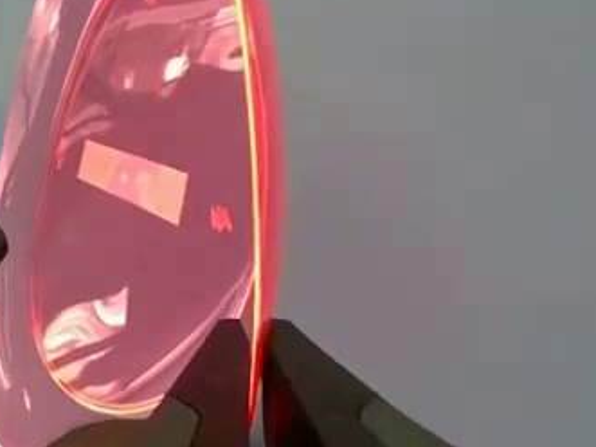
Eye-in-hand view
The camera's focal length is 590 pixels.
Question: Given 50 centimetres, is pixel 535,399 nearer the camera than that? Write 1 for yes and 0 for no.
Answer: 1

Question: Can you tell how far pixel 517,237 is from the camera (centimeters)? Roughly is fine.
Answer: About 25 centimetres

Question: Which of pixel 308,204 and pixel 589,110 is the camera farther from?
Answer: Pixel 308,204

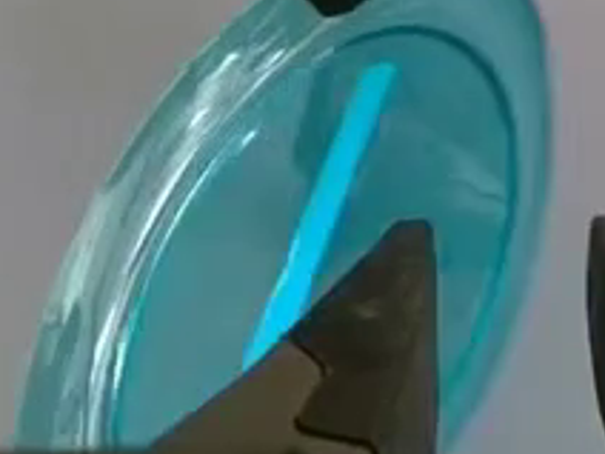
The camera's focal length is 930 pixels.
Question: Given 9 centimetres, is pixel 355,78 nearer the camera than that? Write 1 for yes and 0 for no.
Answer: 0

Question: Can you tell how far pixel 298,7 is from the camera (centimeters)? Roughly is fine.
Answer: About 23 centimetres

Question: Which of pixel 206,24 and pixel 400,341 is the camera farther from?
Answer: Pixel 206,24

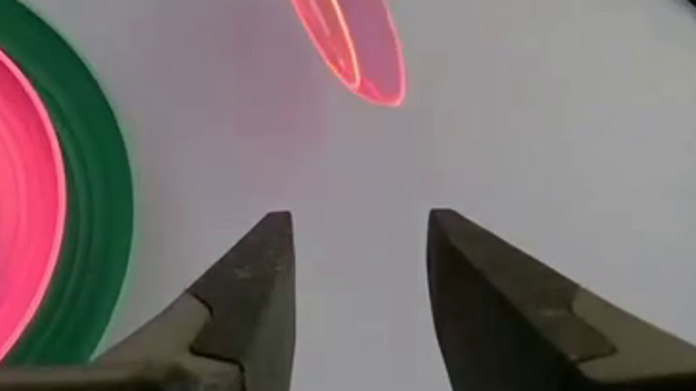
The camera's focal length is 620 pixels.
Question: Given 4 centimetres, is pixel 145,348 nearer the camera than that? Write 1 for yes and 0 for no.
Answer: 0

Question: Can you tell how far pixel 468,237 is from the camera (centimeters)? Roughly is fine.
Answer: About 9 centimetres

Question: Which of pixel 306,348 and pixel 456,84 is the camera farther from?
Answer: Pixel 456,84

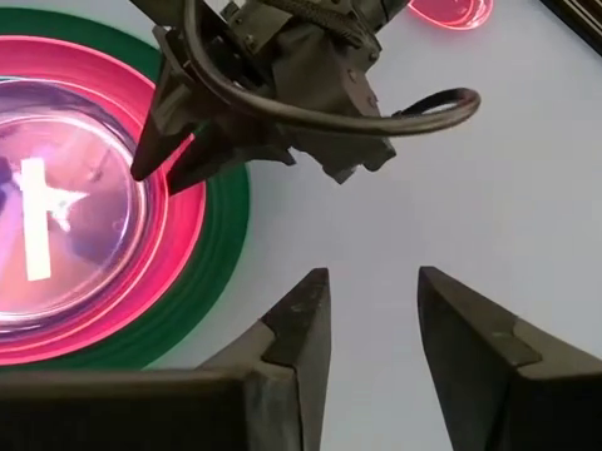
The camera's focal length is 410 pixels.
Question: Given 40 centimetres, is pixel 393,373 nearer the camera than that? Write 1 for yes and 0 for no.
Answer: 1

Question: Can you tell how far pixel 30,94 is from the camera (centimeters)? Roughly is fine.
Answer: About 27 centimetres

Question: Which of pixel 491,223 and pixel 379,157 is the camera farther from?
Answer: Pixel 491,223

